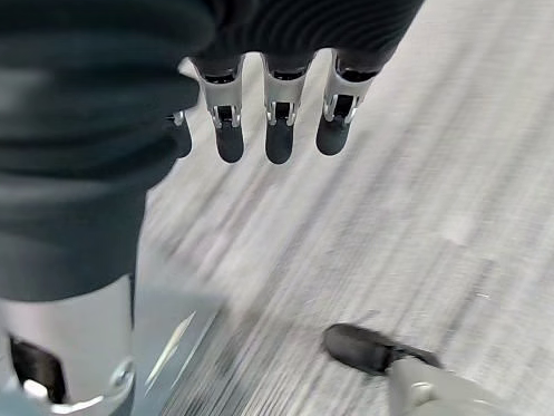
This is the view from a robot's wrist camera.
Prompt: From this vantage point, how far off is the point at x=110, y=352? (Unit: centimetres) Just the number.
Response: 6.9

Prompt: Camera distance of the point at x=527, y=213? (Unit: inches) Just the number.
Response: 23.6

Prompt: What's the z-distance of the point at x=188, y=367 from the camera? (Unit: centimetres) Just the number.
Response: 59.4

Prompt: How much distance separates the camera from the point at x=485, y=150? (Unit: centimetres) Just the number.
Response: 64.0

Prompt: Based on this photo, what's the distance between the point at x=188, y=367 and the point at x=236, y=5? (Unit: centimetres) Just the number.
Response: 63.4

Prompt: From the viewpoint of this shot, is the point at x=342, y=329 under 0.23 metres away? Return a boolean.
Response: False

